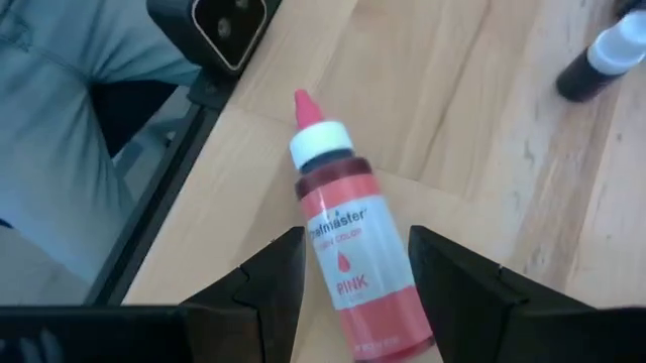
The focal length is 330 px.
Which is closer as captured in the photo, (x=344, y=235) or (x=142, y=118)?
(x=344, y=235)

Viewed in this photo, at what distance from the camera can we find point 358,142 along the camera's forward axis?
161 millimetres

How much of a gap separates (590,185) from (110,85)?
608mm

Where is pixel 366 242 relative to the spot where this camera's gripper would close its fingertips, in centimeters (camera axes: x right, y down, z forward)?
(0.5, 0.3, 0.9)

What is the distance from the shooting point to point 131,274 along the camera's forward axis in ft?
0.519

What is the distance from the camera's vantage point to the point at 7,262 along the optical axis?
98.0 centimetres

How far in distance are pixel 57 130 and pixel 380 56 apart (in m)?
0.484

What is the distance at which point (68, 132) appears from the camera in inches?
17.76

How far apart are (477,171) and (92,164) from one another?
0.517 m

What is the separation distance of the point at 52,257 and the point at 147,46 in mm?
328

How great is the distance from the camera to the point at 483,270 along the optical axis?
2.79 inches

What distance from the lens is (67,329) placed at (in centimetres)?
3.4

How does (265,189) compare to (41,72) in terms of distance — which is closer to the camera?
(265,189)

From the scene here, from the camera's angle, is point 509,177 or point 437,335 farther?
point 509,177

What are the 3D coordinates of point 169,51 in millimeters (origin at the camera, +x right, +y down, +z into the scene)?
(-239, -201, 495)

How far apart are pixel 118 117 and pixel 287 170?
0.496m

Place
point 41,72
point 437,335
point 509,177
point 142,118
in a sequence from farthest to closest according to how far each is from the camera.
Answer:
1. point 142,118
2. point 41,72
3. point 509,177
4. point 437,335

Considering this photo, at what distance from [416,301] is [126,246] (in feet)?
0.462

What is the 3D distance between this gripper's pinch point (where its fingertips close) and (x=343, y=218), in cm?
1.3

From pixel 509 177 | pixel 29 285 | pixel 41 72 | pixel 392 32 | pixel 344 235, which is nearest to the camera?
pixel 344 235

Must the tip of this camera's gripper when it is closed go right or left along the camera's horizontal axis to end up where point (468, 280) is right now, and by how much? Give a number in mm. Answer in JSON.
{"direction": "right", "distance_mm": 20}

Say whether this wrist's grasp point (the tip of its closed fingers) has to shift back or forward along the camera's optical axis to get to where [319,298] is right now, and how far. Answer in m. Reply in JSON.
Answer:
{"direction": "forward", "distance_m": 0.036}

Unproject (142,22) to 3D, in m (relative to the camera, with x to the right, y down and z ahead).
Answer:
(-0.266, -0.234, 0.470)

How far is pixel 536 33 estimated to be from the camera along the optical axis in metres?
0.164

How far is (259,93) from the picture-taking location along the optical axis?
17.5 cm

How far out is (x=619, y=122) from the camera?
14.9 cm

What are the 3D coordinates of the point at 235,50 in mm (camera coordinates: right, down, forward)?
(-45, -67, 164)
